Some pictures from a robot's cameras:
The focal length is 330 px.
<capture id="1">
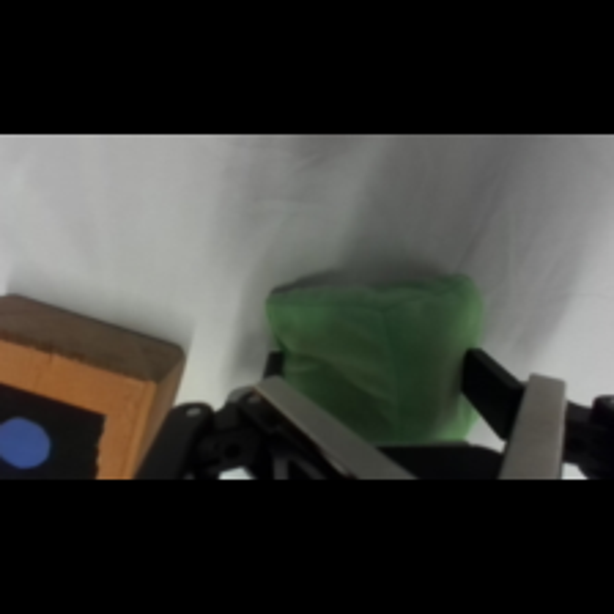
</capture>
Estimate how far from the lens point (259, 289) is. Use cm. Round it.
The distance from the camera to point (259, 289) is 16 cm.
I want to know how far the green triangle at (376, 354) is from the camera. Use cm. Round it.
From where the picture was taken, the green triangle at (376, 354) is about 12 cm away.
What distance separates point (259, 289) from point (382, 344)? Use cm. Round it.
A straight line from point (259, 289) to point (382, 344) would be 7 cm long.
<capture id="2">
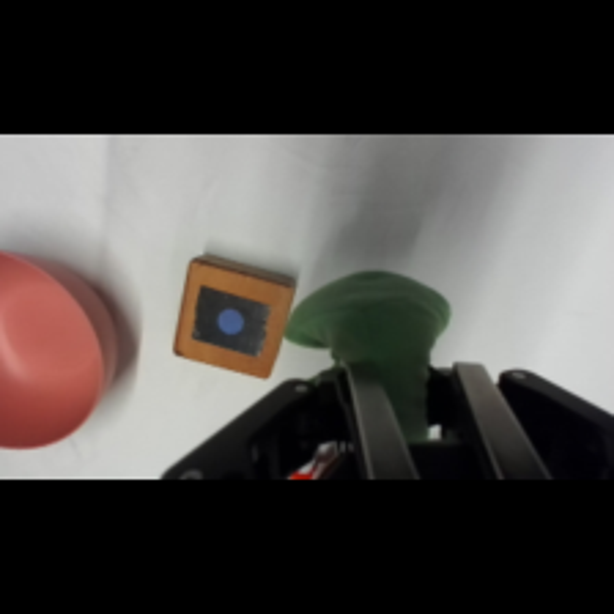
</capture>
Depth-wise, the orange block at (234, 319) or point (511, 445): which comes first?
Comparing the orange block at (234, 319) with point (511, 445), the nearer to the camera is point (511, 445).
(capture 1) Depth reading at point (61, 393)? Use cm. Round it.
Relative to the camera, point (61, 393) sits at a depth of 13 cm.
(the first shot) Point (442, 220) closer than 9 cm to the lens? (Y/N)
N.
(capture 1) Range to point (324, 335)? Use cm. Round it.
The camera sees point (324, 335) at a depth of 13 cm.
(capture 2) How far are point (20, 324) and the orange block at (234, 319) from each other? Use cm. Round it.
The actual distance between point (20, 324) and the orange block at (234, 319) is close to 22 cm.
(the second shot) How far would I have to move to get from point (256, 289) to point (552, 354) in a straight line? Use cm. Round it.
Taking depth into account, point (256, 289) and point (552, 354) are 29 cm apart.
